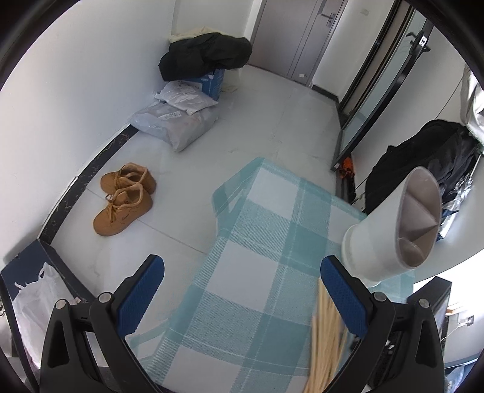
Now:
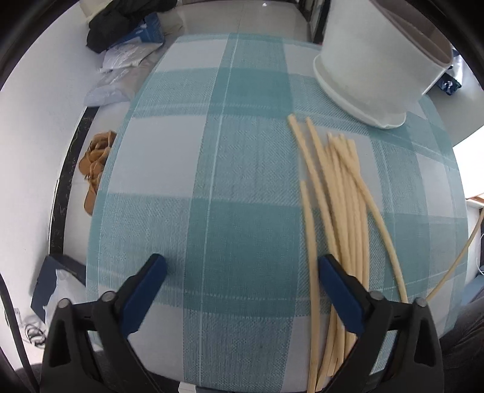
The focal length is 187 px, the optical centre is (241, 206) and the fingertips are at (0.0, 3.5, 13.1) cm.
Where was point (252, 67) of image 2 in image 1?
[309, 228]
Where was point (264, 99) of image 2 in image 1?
[310, 260]
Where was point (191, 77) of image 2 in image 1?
[272, 222]
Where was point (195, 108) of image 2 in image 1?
[272, 254]
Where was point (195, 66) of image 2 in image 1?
[275, 210]
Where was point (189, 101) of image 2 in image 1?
[269, 245]
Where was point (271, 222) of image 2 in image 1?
[297, 332]
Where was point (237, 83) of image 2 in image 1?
[299, 241]
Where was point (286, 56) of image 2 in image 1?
[329, 220]
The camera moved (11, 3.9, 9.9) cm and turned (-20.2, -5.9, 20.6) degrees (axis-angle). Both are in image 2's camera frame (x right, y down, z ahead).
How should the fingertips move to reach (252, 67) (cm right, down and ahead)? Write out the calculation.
In image 1: (309, 228)
Lens distortion: noticeable, but triangulation still works here
Without the rotation = (309, 228) rotated by (20.2, 5.9, -20.6) degrees = (327, 130)
Parallax in x = 327 - 252 = 75 px
Pixels from centre = 327 - 241 = 86 px
Depth = (focal length × move right - pixels from centre × move ahead) / parallax = (187 × 11 - 86 × 9.9) / 75 = (2057 - 851.4) / 75 = 1205.6 / 75 = 16.1 cm
Right of the camera ≈ 1.2 cm
Down from the camera ≈ -15.0 cm
Offset = (right, down, depth) - fingertips = (1.2, -15.0, 16.1) - (0.0, 3.5, 13.1) = (1.2, -18.5, 3.0) cm
If I closed now, would that point be between the fingertips? no
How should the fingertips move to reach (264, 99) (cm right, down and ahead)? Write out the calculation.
In image 1: (310, 260)
Lens distortion: too large to triangulate
Estimated depth ≈ 14.1 cm
Right of the camera ≈ 1.9 cm
Down from the camera ≈ -9.2 cm
Offset = (right, down, depth) - fingertips = (1.9, -9.2, 14.1) - (0.0, 3.5, 13.1) = (1.9, -12.7, 1.0) cm
If I closed now, would that point be between the fingertips? no
